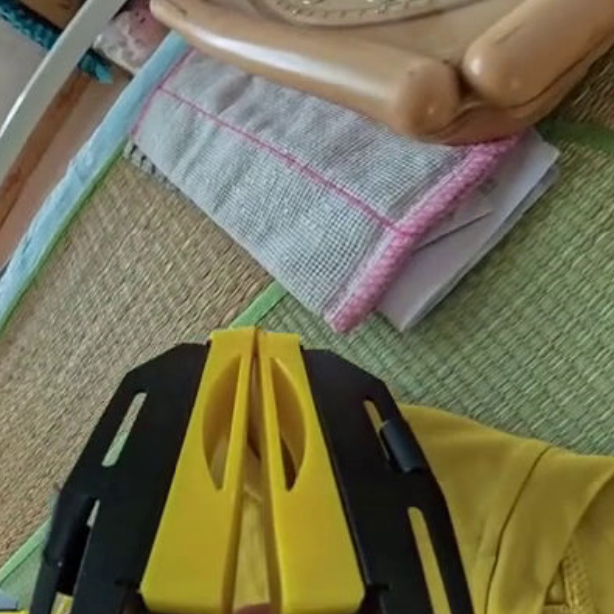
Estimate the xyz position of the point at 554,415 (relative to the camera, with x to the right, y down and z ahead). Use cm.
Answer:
(10.2, 4.2, 15.9)

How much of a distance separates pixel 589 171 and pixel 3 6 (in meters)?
1.972

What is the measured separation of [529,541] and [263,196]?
8.57 inches

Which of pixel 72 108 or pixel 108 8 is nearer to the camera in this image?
pixel 108 8

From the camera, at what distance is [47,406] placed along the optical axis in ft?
1.194

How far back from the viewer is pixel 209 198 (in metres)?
0.279

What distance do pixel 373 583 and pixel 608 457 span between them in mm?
121

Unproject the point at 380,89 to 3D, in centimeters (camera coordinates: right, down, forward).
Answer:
(3.0, -8.6, 16.2)

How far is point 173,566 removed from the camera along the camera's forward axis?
0.188 ft

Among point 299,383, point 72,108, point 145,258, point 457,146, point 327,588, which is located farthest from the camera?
point 72,108

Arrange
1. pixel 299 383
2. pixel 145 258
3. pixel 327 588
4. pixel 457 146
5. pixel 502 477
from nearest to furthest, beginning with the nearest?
pixel 327 588
pixel 299 383
pixel 502 477
pixel 457 146
pixel 145 258

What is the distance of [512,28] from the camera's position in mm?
134

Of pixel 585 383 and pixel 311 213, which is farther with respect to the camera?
pixel 311 213

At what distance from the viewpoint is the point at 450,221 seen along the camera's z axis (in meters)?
0.193

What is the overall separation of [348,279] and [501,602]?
0.507ft

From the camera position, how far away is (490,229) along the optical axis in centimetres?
18.6

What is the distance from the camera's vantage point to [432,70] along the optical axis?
0.147 meters

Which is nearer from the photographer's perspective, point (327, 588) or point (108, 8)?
point (327, 588)

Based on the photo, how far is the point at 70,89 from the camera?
6.617 ft

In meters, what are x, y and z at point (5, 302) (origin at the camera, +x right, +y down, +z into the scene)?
(-0.387, -0.013, 0.474)

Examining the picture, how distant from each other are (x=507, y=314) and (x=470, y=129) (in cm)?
7.9

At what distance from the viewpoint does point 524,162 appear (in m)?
0.186
